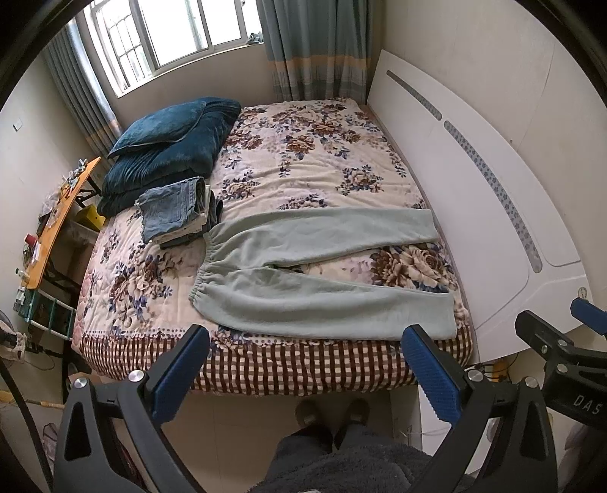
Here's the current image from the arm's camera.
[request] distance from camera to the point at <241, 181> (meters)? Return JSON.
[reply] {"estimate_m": 1.028}
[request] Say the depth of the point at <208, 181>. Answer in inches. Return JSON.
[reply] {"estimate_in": 41.5}
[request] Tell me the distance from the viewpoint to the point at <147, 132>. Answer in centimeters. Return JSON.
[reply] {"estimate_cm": 100.0}
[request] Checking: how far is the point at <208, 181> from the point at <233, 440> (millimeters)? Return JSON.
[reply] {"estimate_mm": 1309}
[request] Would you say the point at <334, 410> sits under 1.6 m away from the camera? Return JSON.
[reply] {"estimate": true}
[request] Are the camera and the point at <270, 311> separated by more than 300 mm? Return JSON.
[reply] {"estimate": true}
